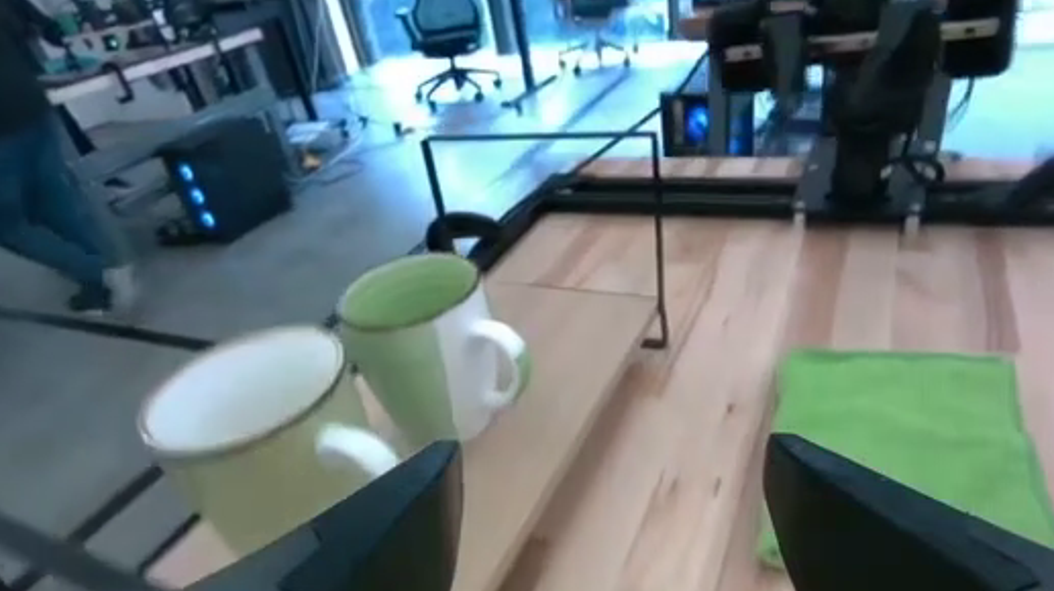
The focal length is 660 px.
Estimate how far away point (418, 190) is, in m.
3.405
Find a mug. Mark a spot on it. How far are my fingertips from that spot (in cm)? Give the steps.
Where the fingertips would meet: at (610, 466), depth ≈ 11.0 cm
Mug: at (253, 433), depth ≈ 30.0 cm
Ahead = object depth - fingertip depth = 30.0 - 11.0 = 19.0 cm
Right of the fingertips ≈ -14.5 cm
Down from the fingertips ≈ 1.8 cm
Total distance = √(ahead² + right² + down²) = √(19.0² + (-14.5)² + 1.8²) = 24.0 cm
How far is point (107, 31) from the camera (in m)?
2.968
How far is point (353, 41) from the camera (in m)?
5.045
